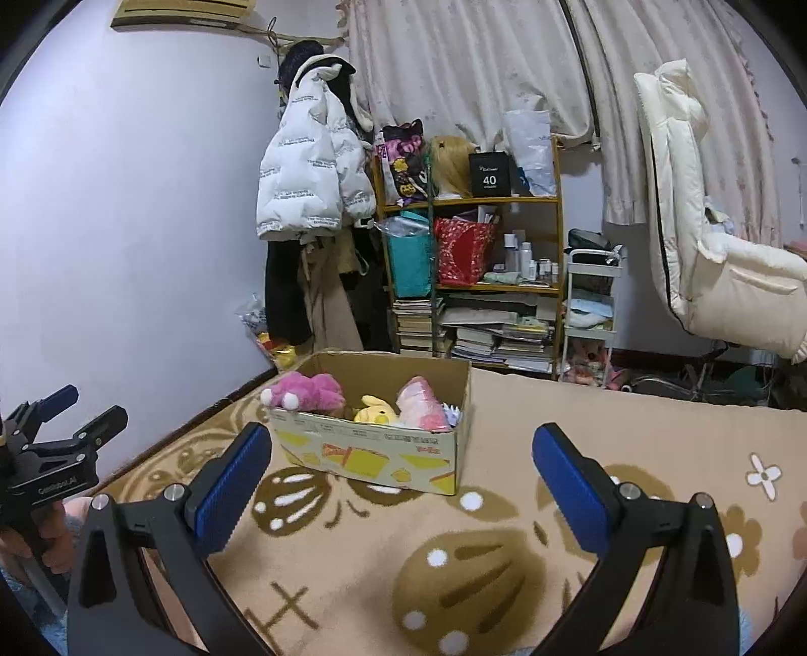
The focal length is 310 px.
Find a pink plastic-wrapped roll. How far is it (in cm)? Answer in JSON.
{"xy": [421, 411], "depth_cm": 37.2}
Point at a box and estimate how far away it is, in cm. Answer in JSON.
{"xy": [488, 167], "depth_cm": 95.2}
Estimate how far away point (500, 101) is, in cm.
92.2
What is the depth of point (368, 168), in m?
1.081
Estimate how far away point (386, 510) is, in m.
0.330
